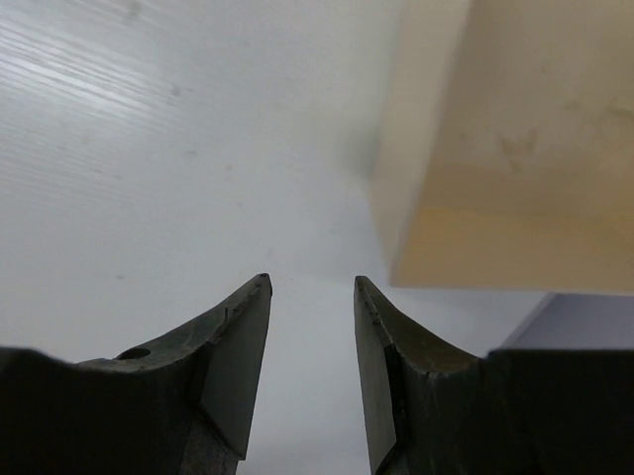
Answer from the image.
Input: Looking at this photo, what's the depth of the pale wooden box at pixel [495, 148]? Answer in cm. Round it.
Output: The camera depth at the pale wooden box at pixel [495, 148] is 21 centimetres.
Input: Give me the range from the camera to the spot at pixel [559, 236]. Answer in cm. Round it.
Output: In camera coordinates, the spot at pixel [559, 236] has a depth of 21 centimetres.
Input: How far is the spot at pixel [488, 269] from where the picture was taken? Answer in cm. Round it.
Output: The distance between the lens and the spot at pixel [488, 269] is 17 centimetres.
Input: Would you say the spot at pixel [280, 329] sits under 10 centimetres away from the camera?
Output: No.
Input: Checking: how far is the spot at pixel [232, 281] from my camera right now? Answer in cm. Round it.
Output: In camera coordinates, the spot at pixel [232, 281] has a depth of 25 centimetres.
Input: How far away does the spot at pixel [100, 145] sit from the point where this was shot? Answer in cm. Round it.
Output: Looking through the camera, the spot at pixel [100, 145] is about 19 centimetres away.
Input: What's the depth to the spot at pixel [283, 137]? Answer in cm. Round it.
Output: The z-distance from the camera to the spot at pixel [283, 137] is 20 centimetres.
Input: How far is it from the spot at pixel [280, 329] over to the pale wooden box at pixel [495, 148]? Answer in cm. Round it.
Output: The 3D distance between the spot at pixel [280, 329] and the pale wooden box at pixel [495, 148] comes to 18 centimetres.
